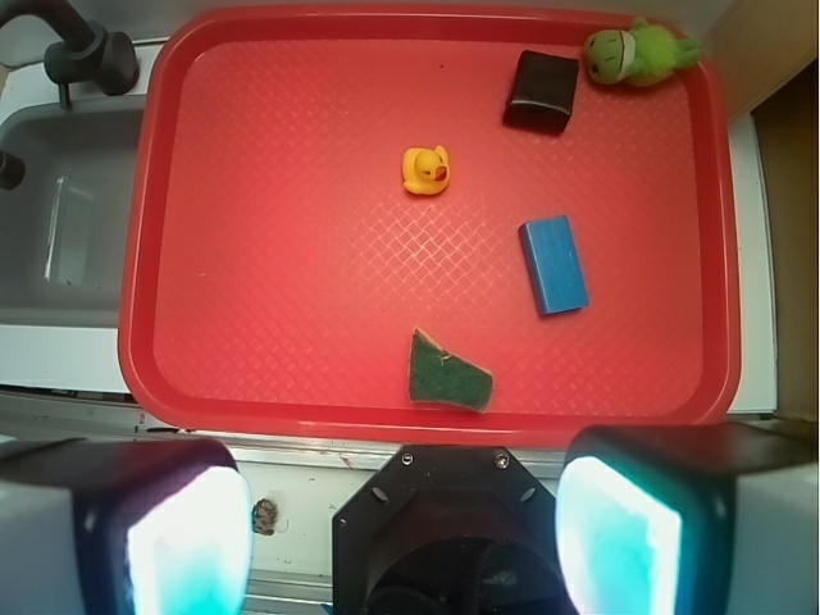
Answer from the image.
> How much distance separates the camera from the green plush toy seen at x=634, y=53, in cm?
Somewhere near 26.1 cm.
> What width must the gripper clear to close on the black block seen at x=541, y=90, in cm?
About 4.0 cm, judging by the image.
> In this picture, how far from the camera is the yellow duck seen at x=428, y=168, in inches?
Somewhere near 10.7 in.
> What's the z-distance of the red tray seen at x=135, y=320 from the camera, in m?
Looks like 0.275 m.
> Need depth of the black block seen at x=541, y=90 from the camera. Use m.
Close to 0.267 m.
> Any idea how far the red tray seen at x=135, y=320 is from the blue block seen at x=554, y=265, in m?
Somewhere around 0.276 m.
